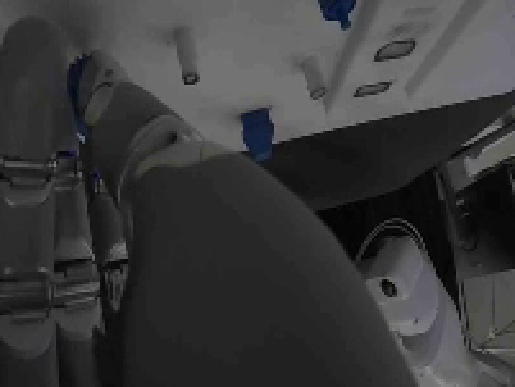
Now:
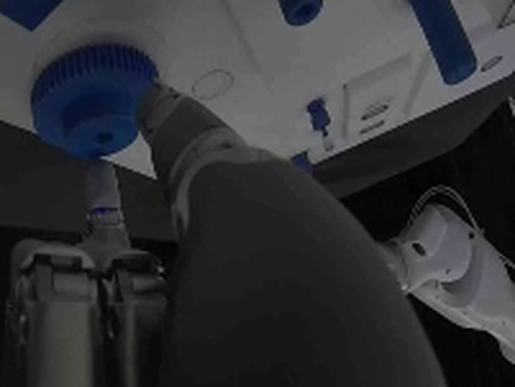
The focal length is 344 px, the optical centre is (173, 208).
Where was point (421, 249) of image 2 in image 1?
[392, 289]
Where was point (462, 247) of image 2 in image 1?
[432, 293]
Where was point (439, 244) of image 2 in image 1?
[413, 286]
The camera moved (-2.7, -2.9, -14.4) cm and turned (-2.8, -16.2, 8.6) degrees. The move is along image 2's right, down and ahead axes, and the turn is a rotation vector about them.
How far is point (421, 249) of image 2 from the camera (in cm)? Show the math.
In image 1: (392, 289)
Lens distortion: too large to triangulate
Depth by eye ~ 38.0 cm
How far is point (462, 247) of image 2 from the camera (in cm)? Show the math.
In image 1: (432, 293)
Lens distortion: too large to triangulate
Depth by eye ~ 37.5 cm
